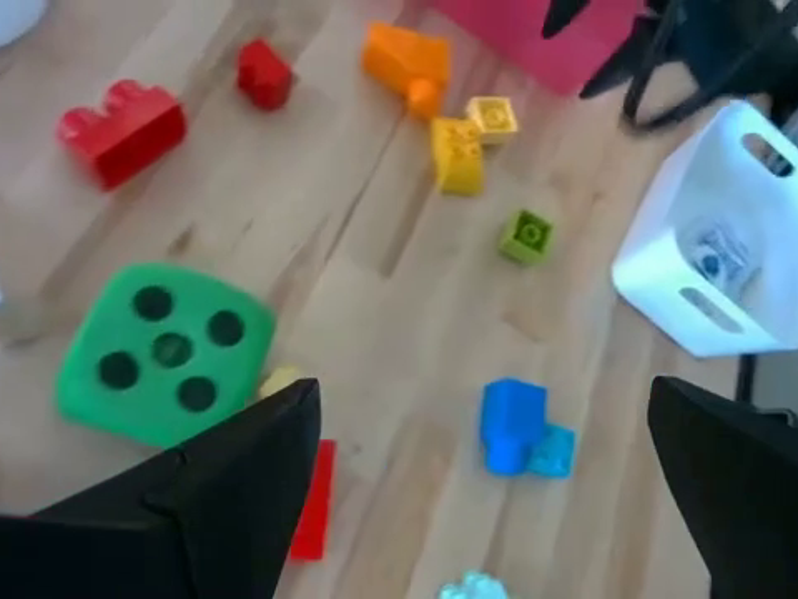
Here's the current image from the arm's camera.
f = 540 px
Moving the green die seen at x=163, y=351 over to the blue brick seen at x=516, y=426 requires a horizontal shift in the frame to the right.
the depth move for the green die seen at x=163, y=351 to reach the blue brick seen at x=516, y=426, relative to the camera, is farther
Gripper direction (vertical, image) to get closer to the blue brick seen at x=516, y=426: down.
